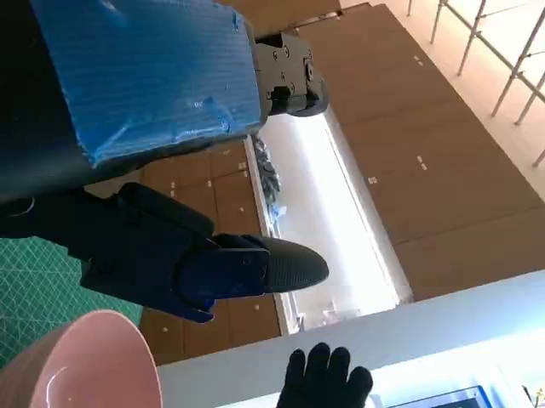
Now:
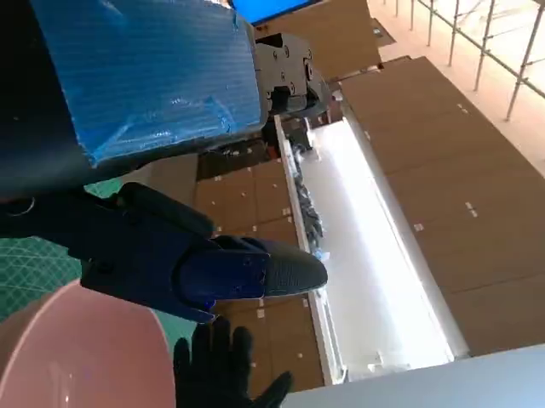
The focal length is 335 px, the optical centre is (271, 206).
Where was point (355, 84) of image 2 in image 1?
[313, 31]
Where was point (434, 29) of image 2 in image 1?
out of view
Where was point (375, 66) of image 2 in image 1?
[334, 13]
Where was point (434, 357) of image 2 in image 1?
[382, 301]
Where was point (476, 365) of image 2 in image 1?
[421, 309]
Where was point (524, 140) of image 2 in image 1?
[473, 95]
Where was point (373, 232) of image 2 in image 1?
[328, 186]
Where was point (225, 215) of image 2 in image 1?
[178, 170]
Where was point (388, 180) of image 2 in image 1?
[344, 133]
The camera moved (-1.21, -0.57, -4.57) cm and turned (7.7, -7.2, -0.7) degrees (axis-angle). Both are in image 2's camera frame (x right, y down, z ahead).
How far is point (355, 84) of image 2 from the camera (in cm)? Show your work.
In image 1: (313, 31)
Lens distortion: small
Without the rotation = (313, 31) rotated by (-7.7, 7.2, 0.7) degrees = (355, 82)
Parallax in y = 82 - 84 = -2 px, too small to triangulate
Depth ≈ 332.1 cm
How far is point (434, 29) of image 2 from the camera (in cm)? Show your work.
In image 1: out of view, so can't triangulate
Depth ≈ 383.9 cm
